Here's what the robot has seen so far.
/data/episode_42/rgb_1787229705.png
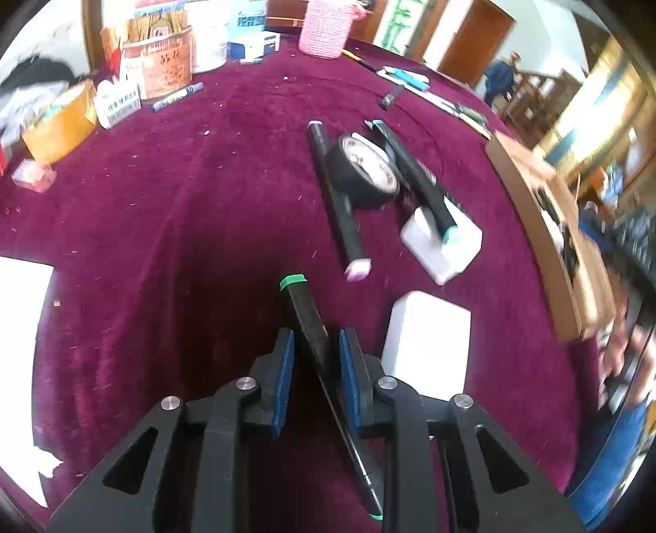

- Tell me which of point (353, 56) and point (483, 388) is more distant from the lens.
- point (353, 56)
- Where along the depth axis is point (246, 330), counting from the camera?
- 5.0 inches
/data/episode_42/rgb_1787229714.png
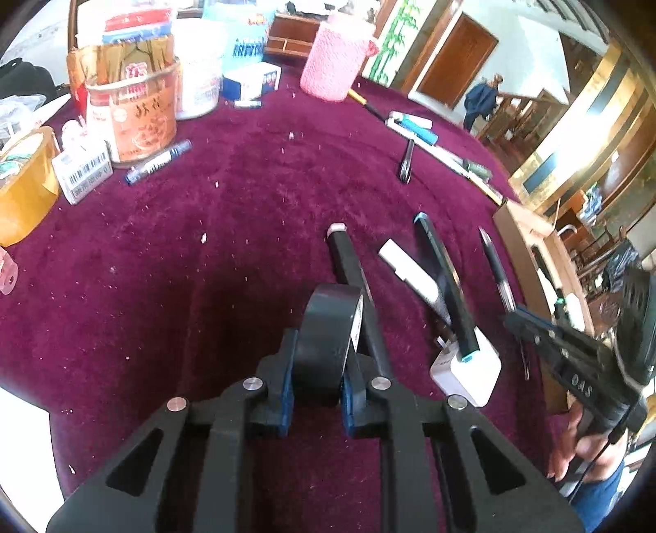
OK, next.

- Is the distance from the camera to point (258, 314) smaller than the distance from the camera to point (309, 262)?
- yes
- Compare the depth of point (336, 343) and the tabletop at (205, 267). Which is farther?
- the tabletop at (205, 267)
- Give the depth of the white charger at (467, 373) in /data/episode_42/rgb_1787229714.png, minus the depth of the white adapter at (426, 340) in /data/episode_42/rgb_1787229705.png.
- 0.9 inches
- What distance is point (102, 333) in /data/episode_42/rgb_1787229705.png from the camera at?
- 4.1 inches
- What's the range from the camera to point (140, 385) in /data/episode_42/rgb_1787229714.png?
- 4.0 inches
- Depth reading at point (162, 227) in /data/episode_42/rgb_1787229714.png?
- 5.9 inches
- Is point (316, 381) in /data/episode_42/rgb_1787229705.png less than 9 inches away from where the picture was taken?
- yes
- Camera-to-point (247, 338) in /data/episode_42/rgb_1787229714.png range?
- 5.3 inches
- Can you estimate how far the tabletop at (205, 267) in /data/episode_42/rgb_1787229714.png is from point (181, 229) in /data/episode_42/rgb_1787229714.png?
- 1.4 inches
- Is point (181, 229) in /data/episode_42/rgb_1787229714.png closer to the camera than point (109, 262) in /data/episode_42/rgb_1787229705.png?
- no
